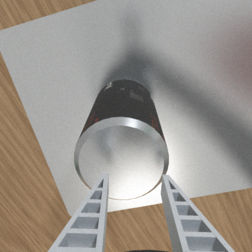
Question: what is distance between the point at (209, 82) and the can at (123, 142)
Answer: My estimate is 15.1cm.

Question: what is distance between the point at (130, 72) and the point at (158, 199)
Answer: My estimate is 17.1cm.

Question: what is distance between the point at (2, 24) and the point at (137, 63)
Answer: My estimate is 14.5cm.

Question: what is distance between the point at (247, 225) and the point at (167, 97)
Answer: My estimate is 21.3cm.

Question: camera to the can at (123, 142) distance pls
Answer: Around 16.3cm.

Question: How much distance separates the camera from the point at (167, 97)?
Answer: 27.7cm, roughly.

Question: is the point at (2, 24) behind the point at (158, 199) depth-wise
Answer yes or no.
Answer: no

